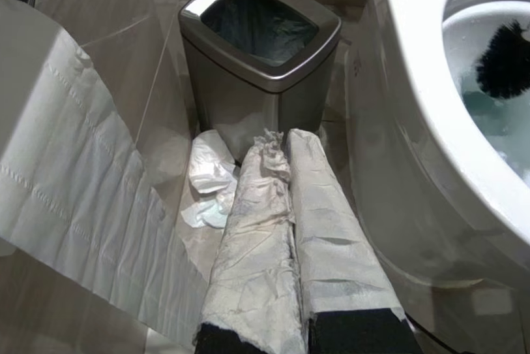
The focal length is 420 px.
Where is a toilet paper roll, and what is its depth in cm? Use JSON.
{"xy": [4, 157], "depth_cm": 17.6}
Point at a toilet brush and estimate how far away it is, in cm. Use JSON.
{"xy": [520, 53], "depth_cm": 55.7}
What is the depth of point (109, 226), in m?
0.266
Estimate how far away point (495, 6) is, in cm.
56.4
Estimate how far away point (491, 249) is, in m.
0.388
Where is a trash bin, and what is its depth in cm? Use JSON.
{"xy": [259, 33], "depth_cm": 76.1}
